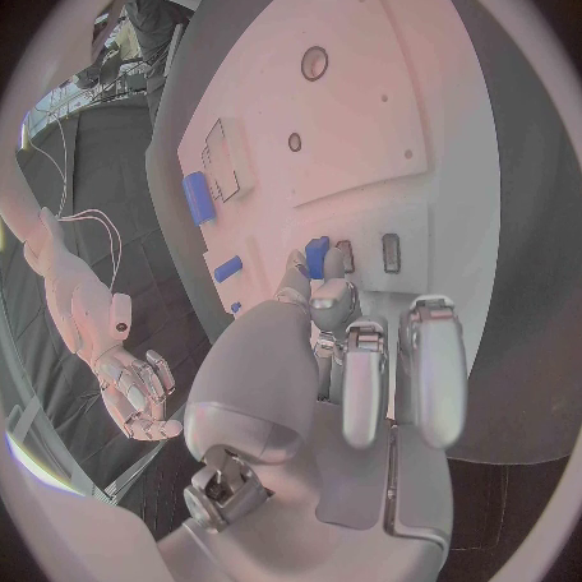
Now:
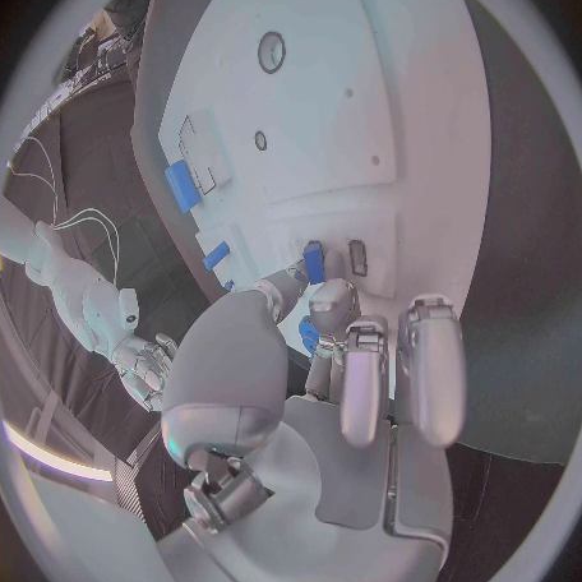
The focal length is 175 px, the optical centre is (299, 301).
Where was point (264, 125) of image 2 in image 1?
[301, 127]
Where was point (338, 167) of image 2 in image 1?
[374, 162]
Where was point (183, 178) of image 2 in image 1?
[200, 188]
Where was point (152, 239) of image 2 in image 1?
[154, 265]
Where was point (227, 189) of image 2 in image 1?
[248, 199]
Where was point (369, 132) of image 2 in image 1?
[403, 129]
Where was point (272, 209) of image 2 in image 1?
[297, 215]
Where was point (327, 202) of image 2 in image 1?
[359, 201]
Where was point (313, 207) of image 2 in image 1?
[343, 207]
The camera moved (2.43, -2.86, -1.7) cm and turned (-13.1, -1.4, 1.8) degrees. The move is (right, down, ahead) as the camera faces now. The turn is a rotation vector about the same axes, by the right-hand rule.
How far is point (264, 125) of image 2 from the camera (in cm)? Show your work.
In image 1: (301, 127)
Lens distortion: too large to triangulate
Depth by eye ≈ 10.0 cm
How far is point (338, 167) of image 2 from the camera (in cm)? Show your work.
In image 1: (374, 162)
Lens distortion: too large to triangulate
Depth by eye ≈ 9.0 cm
